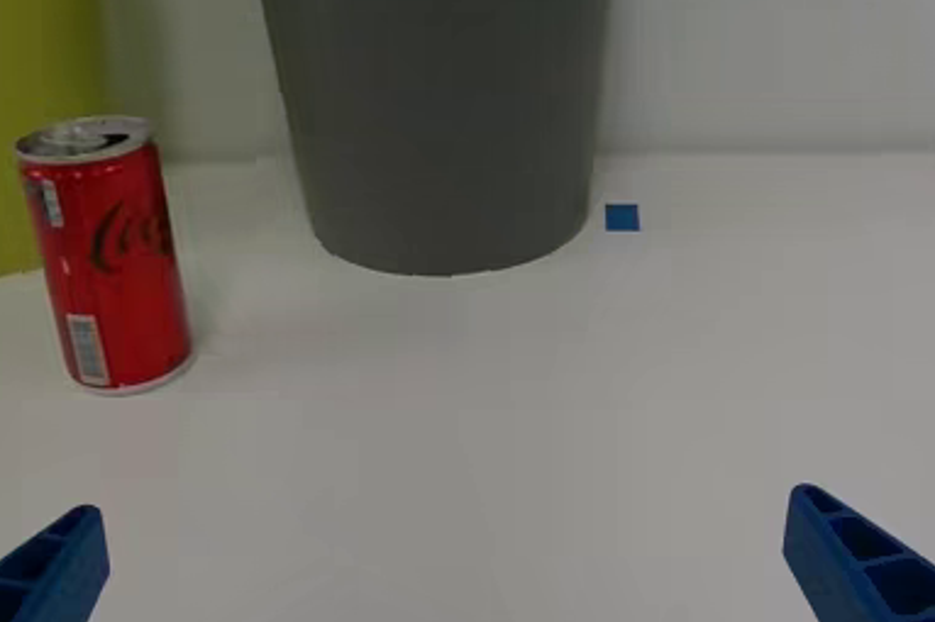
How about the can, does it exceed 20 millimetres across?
yes
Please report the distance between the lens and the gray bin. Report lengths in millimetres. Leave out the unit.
415
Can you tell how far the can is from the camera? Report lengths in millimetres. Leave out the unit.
355
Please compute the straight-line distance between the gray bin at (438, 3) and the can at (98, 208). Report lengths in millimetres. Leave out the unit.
166
